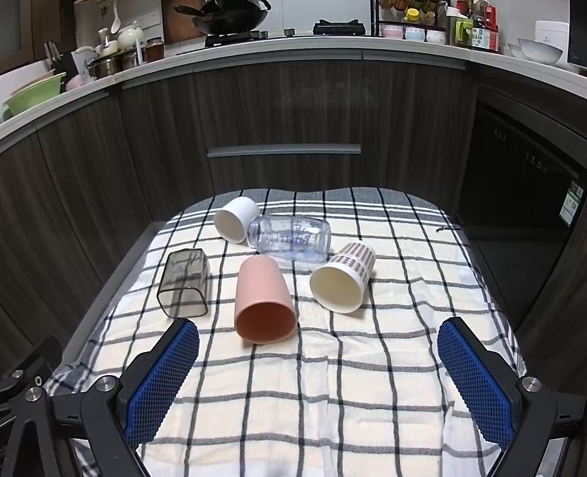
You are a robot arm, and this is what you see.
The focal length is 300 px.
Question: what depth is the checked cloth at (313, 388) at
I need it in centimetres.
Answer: Roughly 30.1cm

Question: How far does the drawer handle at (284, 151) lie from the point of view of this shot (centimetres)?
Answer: Roughly 107.1cm

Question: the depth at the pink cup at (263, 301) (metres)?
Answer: Roughly 0.319m

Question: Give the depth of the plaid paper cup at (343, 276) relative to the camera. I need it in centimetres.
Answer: Roughly 35.9cm

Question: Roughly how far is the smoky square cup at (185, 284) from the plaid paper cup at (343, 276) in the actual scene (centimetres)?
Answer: Roughly 22.2cm

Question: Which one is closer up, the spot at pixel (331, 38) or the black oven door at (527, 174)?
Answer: The black oven door at (527, 174)

